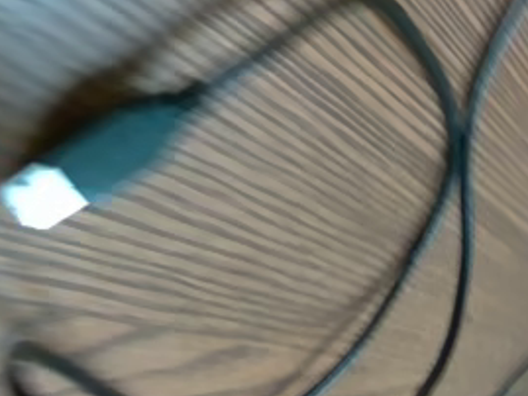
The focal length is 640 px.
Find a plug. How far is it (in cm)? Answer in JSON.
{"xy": [91, 165], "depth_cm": 13.9}
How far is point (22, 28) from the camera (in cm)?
12.6
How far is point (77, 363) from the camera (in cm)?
18.1
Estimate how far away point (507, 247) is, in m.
0.334
